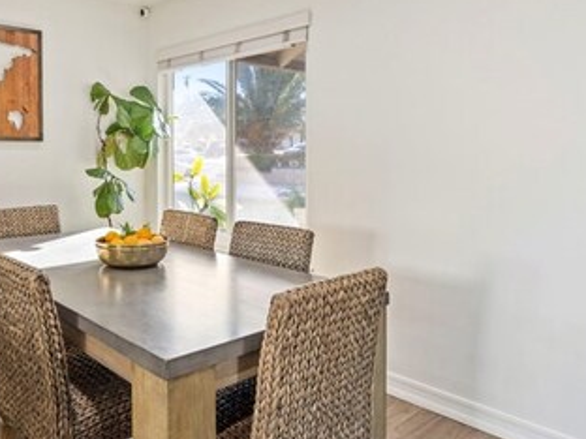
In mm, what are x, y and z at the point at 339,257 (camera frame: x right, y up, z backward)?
(237, -212, -3299)

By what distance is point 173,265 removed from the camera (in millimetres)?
2338

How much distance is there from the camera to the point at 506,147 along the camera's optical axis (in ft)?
8.77

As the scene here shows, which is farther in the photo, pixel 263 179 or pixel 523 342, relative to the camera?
pixel 263 179

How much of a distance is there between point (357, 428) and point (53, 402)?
0.86 meters

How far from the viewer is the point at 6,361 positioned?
1.70 m

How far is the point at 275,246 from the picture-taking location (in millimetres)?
2521

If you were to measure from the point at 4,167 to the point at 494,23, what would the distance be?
3131 millimetres

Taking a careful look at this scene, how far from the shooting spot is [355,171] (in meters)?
3.18

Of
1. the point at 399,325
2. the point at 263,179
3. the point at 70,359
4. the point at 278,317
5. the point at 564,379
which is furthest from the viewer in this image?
the point at 263,179

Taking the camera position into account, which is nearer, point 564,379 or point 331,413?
point 331,413

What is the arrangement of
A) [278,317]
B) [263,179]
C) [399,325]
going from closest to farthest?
[278,317]
[399,325]
[263,179]

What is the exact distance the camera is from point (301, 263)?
243 centimetres

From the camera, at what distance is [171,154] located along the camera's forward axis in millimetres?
4479

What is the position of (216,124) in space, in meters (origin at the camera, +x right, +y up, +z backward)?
(-0.60, 0.73, -4.15)

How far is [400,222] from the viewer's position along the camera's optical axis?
3.04 meters

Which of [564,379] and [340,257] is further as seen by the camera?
[340,257]

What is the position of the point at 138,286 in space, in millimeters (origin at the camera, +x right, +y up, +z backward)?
(-570, -243, -1960)

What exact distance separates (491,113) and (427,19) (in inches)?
22.6

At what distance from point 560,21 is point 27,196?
11.0 feet

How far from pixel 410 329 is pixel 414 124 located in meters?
1.05

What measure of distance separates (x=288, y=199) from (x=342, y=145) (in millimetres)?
645

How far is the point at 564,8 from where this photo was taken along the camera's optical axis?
2471 mm
